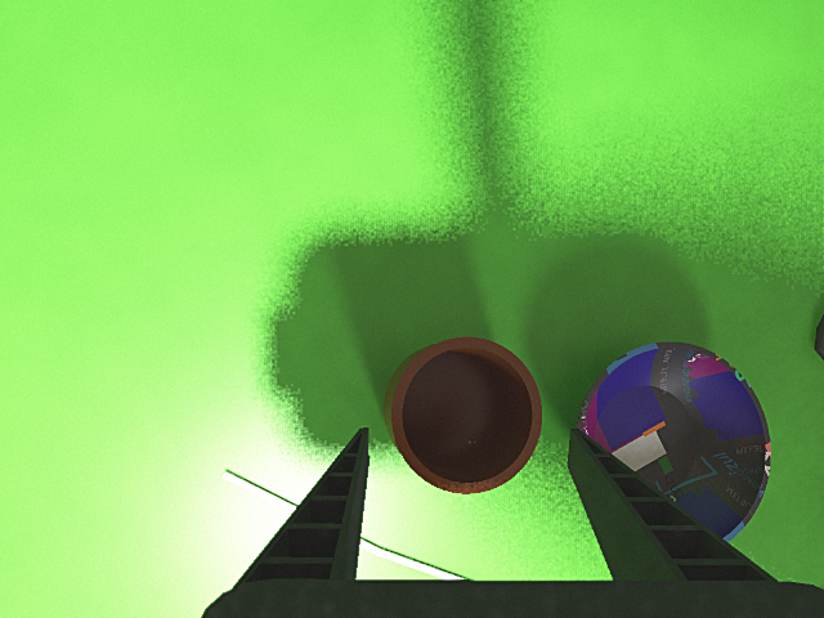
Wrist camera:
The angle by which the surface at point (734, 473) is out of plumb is 38°.
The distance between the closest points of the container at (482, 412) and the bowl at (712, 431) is 0.02 meters.
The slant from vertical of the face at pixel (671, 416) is 90°.
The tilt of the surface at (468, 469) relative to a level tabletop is 87°.
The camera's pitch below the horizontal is 79°.
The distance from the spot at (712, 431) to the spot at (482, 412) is 0.11 meters.
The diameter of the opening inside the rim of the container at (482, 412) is 0.05 meters.
